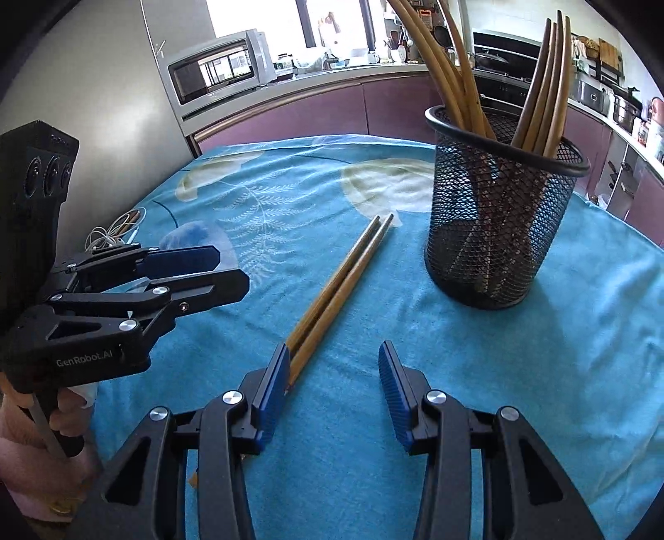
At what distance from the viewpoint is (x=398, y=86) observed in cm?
96.6

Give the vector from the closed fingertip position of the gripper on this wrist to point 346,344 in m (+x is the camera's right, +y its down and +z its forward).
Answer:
(0.006, -0.005, 0.009)

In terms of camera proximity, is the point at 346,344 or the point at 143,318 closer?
the point at 143,318

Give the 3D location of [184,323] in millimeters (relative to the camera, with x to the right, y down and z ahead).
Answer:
(-111, 27, 166)

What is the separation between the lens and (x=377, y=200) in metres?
0.218

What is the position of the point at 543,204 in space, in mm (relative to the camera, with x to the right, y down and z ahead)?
(89, -35, 76)

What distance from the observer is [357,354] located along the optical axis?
133mm

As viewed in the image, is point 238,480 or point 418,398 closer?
point 238,480

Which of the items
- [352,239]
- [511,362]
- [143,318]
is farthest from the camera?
[352,239]

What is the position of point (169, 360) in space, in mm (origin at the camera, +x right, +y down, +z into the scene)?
(-115, 51, 147)

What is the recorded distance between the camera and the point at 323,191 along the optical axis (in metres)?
0.240

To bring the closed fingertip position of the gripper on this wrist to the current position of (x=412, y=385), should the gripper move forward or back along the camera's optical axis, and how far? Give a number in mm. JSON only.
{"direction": "back", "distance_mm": 41}

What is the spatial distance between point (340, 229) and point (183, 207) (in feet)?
0.768

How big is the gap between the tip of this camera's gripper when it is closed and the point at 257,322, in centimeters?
5.8

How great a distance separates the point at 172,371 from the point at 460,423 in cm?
16.8

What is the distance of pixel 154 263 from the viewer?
136 millimetres

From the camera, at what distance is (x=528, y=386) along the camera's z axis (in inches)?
3.88

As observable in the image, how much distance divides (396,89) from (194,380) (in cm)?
141.1

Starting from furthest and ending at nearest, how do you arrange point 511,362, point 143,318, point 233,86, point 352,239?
1. point 233,86
2. point 352,239
3. point 511,362
4. point 143,318

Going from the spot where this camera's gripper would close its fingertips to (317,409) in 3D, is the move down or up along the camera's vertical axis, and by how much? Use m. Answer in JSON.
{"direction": "down", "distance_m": 0.024}

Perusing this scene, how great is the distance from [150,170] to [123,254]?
17.08 inches

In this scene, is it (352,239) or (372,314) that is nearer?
(372,314)

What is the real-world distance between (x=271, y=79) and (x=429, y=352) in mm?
1064

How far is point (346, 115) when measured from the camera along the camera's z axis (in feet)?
2.788

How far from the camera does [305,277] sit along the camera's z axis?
0.571 feet

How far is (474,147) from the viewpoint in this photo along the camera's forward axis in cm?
7.5

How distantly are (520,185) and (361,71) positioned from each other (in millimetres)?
1096
